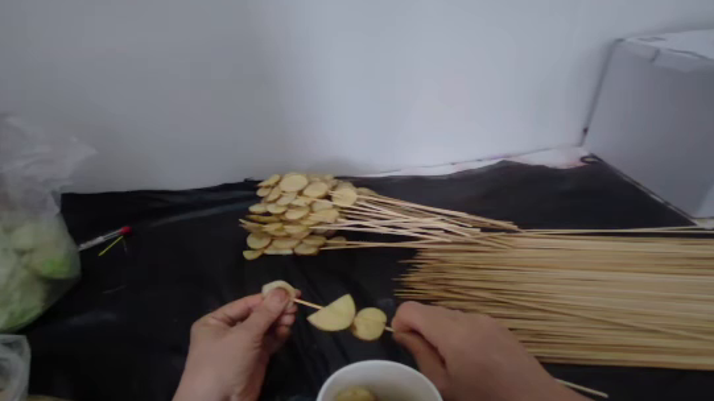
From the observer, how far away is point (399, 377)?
0.915 feet

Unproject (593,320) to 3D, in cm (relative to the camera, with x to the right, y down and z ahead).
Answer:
(19.7, 13.3, 37.9)

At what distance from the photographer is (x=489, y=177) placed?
2.123 ft

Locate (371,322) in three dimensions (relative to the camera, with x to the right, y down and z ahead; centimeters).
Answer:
(0.9, 12.5, 32.8)

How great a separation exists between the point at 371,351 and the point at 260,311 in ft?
0.383

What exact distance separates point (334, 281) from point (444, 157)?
37.0 centimetres

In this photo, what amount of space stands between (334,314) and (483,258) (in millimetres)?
198

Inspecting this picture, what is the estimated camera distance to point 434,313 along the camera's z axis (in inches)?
11.28

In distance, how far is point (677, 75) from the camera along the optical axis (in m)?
0.492

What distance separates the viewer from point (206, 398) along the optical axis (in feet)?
0.847

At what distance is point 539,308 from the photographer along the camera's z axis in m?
0.392

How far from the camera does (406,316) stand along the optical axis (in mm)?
298

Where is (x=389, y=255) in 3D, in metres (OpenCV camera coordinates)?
(0.036, 0.084, 0.489)

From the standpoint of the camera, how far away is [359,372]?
27.1 centimetres

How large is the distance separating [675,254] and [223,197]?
0.570 metres

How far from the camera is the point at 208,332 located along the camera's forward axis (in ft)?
1.001

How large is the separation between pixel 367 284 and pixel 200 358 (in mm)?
202

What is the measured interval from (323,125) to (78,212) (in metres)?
0.426
